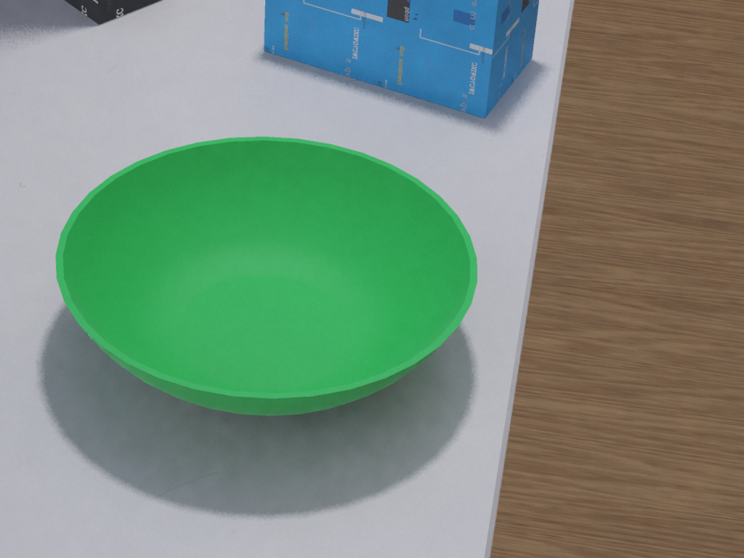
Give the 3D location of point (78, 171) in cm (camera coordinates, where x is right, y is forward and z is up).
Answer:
(-13.7, 96.2, 5.0)

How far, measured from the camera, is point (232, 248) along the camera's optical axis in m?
0.909

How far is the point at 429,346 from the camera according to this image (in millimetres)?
810

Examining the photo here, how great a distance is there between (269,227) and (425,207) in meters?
0.073

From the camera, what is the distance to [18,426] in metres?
0.825

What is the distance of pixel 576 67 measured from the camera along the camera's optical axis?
264.1 centimetres

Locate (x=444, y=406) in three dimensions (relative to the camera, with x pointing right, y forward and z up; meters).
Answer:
(0.030, 0.849, -0.052)

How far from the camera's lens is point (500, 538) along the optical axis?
1980 mm

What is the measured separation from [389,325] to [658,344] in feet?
4.524

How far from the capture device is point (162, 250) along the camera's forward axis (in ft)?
2.939

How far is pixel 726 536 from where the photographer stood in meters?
1.999

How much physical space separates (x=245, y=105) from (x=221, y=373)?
0.668 feet

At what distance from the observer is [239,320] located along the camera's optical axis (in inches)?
34.56

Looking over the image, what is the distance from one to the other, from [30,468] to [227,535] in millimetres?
85

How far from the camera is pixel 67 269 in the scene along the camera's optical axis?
84.0cm

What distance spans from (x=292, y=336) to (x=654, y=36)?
191.4cm

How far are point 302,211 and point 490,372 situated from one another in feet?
0.382

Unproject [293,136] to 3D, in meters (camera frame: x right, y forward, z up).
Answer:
(-0.038, 0.994, 0.069)

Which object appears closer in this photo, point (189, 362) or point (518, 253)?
point (189, 362)
